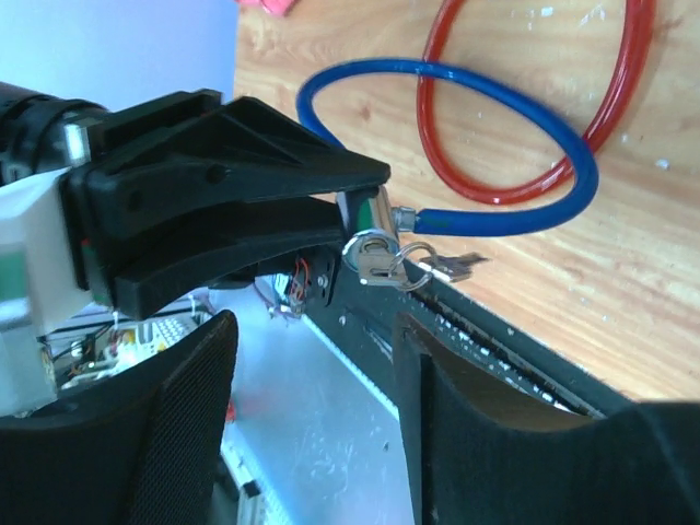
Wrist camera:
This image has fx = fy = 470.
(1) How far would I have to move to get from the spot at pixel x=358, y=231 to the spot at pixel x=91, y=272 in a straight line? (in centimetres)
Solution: It's about 10.5 cm.
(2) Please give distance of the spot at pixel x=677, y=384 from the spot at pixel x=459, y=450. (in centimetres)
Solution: I get 26.4 cm.
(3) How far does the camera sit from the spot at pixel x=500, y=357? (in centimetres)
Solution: About 37.4 cm from the camera.
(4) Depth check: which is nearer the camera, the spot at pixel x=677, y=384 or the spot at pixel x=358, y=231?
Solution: The closer one is the spot at pixel x=358, y=231.
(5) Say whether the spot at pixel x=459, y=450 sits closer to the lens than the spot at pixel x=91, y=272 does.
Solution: Yes.
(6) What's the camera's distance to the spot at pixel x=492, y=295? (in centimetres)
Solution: 36.8 cm from the camera.
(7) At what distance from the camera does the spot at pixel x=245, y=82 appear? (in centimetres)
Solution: I'd estimate 68.8 cm.
